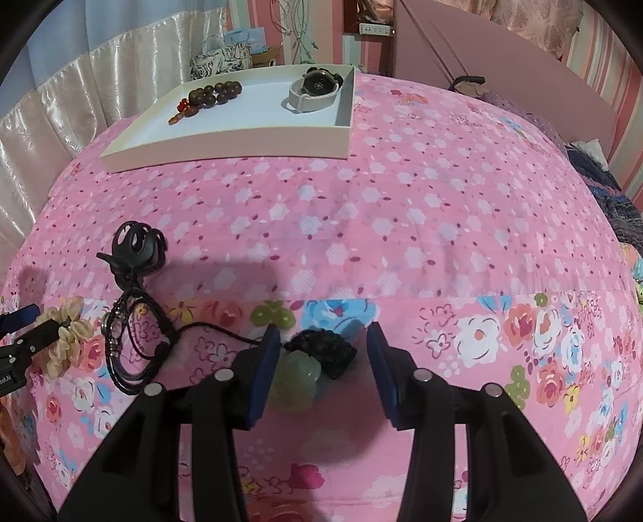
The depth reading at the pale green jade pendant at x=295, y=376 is 11.6 centimeters.
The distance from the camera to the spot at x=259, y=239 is 17.1 centimeters.
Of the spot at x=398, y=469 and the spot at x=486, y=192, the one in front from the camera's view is the spot at x=398, y=469.
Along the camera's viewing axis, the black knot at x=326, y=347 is 11.9 centimeters out.
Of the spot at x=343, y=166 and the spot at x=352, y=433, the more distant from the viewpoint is the spot at x=343, y=166.
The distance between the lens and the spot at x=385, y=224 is 17.5 centimeters.
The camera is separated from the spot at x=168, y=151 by 21.3 centimeters.
